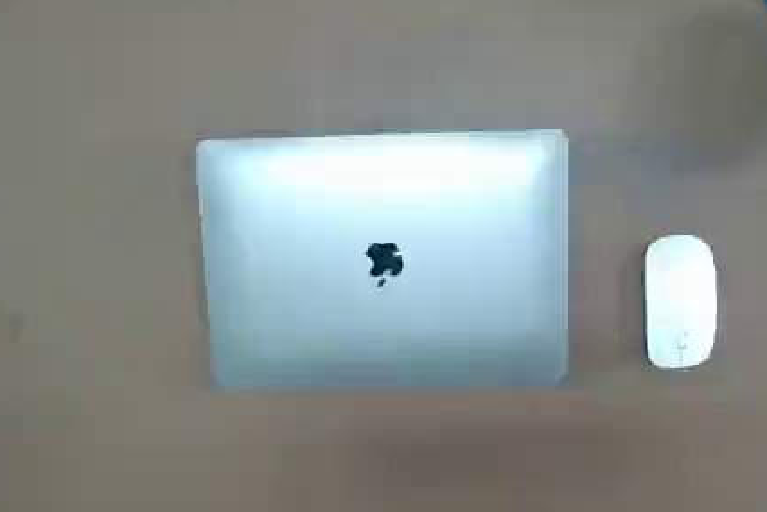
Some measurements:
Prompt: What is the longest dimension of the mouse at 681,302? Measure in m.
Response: 0.112 m

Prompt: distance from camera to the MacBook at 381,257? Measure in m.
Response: 0.583 m

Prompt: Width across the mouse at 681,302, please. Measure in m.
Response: 0.062 m

